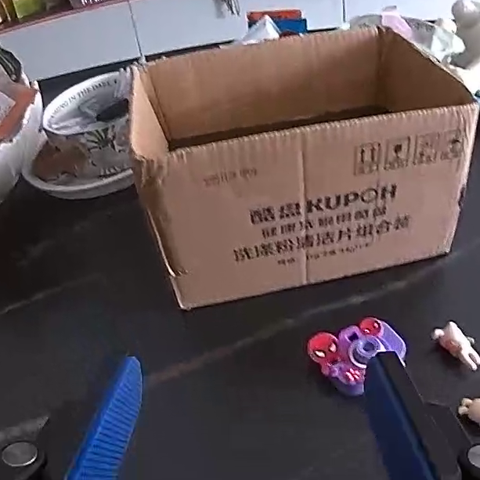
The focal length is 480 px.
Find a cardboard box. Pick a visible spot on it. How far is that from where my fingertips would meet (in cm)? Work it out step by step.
Where the fingertips would meet: at (249, 362), depth ≈ 13.1 cm
Cardboard box: at (295, 160), depth ≈ 29.7 cm
Forward = object depth − fingertip depth = 29.7 − 13.1 = 16.6 cm
Right of the fingertips ≈ 2.8 cm
Down from the fingertips ≈ -8.2 cm
Distance = √(forward² + right² + down²) = √(16.6² + 2.8² + (-8.2)²) = 18.7 cm
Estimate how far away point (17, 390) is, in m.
0.347
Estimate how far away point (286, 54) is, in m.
0.393
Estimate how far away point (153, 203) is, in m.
0.303
